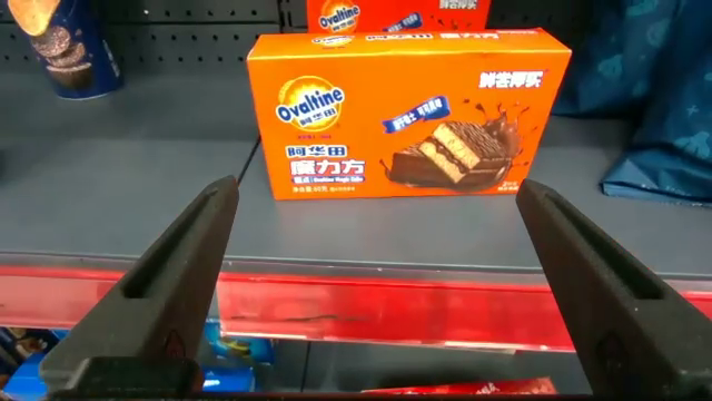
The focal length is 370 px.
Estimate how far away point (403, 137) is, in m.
0.258
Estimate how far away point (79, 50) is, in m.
0.390
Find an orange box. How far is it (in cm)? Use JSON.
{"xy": [404, 115], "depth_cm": 24.7}
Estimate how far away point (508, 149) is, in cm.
26.6
